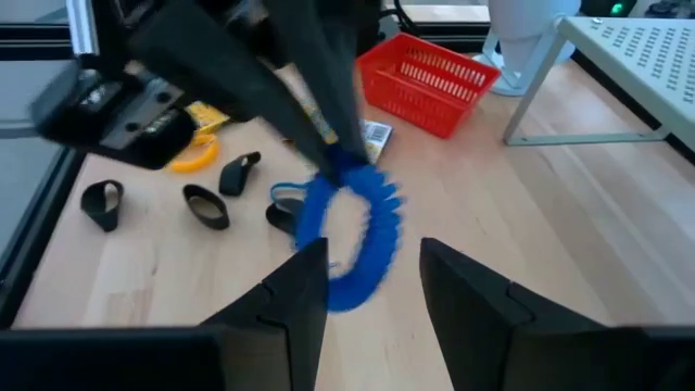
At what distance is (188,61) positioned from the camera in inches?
4.56

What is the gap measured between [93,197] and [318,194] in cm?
30.9

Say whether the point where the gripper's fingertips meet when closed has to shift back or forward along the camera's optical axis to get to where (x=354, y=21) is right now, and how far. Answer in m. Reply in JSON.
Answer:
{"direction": "forward", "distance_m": 0.036}

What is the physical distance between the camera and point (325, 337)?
269 millimetres

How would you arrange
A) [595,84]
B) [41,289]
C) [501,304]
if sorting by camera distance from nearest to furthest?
[501,304] → [41,289] → [595,84]

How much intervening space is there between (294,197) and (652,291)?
1.121 feet

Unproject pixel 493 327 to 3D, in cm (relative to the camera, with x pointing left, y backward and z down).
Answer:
(-2.7, -6.5, 2.5)

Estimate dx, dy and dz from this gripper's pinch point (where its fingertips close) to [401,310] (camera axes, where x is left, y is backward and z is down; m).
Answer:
(-0.035, -0.179, 0.076)

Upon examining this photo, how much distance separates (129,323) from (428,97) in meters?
0.361

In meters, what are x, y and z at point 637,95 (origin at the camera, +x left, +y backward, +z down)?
(-0.215, -0.257, -0.073)

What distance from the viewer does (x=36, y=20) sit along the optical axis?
1.635ft

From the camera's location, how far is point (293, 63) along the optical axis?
0.353 ft

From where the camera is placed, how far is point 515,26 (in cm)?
44.6

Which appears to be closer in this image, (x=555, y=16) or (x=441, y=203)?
(x=441, y=203)

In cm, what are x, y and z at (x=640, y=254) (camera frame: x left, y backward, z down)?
(-28.8, -34.2, 6.0)

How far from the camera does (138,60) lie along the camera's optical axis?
0.117 m

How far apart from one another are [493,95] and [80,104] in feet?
1.650

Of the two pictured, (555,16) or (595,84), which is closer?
(555,16)

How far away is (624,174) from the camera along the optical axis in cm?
41.6

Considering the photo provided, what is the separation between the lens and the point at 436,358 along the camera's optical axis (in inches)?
10.41

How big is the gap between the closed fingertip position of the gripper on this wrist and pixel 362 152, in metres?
0.032

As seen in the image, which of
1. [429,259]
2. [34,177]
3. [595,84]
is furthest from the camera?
[595,84]

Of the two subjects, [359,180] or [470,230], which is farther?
[470,230]

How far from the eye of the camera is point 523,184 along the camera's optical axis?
39.3cm

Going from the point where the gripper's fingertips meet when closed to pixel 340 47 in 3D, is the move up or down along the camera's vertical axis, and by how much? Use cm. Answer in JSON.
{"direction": "up", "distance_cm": 7.1}

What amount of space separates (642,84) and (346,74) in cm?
26.0

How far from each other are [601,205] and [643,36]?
0.553 ft
